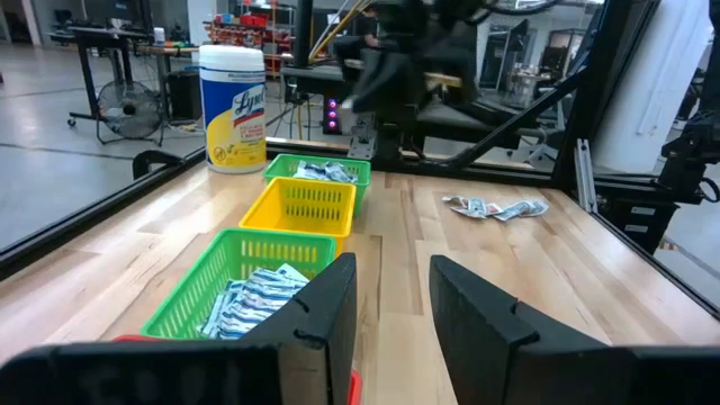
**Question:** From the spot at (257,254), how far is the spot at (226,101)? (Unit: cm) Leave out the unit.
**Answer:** 34.1

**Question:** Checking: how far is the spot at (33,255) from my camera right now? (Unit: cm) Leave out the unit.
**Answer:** 37.6

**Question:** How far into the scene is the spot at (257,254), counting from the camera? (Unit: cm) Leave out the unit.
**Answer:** 34.7

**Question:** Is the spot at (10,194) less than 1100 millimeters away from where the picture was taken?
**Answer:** No.

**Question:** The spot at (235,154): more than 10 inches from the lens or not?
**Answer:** Yes.

